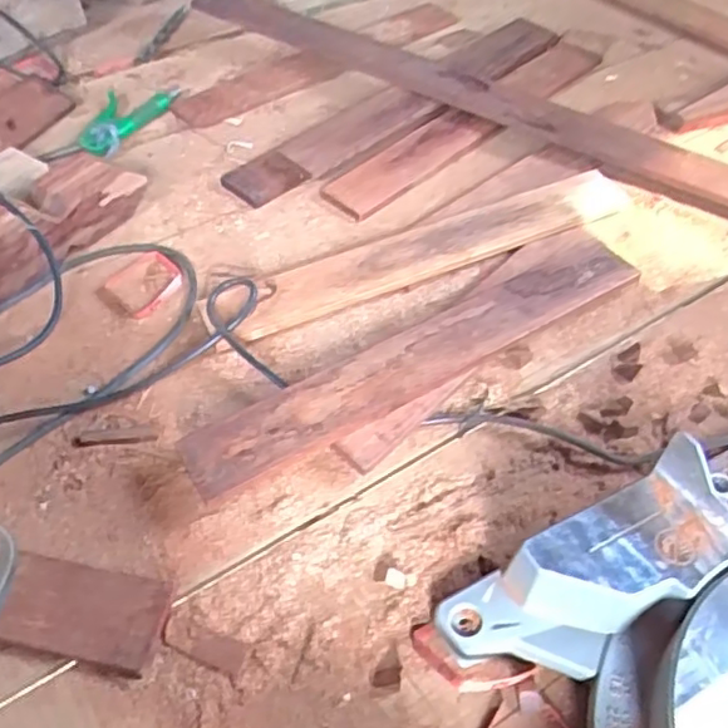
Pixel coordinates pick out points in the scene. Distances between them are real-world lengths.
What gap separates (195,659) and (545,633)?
0.241 m

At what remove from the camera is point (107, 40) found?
114.4 cm

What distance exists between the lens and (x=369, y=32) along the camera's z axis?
3.488ft

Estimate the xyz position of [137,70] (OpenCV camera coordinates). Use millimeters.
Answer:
(-329, -426, 1055)

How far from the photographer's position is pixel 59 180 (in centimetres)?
77.0

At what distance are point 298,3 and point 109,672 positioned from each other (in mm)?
999

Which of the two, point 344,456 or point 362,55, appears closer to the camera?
point 344,456

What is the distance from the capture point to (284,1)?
3.673 ft

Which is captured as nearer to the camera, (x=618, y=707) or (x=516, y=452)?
(x=618, y=707)

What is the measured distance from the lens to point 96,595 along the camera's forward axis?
0.521 m

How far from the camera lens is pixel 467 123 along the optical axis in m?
0.895

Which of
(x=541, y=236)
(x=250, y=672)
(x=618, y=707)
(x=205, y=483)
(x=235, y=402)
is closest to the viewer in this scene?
(x=618, y=707)

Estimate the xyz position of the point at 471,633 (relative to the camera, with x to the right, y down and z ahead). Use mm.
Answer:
(73, 184, 496)

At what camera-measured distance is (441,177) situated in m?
0.848

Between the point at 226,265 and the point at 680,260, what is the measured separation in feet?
1.555

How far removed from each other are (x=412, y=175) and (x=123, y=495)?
19.07 inches

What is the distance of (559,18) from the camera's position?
3.682 feet

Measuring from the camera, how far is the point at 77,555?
0.553 meters

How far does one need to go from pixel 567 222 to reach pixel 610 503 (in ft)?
1.207

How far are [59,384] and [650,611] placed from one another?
1.704 feet

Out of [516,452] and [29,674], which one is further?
[516,452]

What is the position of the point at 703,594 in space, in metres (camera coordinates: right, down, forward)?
(0.210, 0.142, 0.449)

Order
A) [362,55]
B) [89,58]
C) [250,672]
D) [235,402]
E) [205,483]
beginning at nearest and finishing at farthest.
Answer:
[250,672], [205,483], [235,402], [362,55], [89,58]
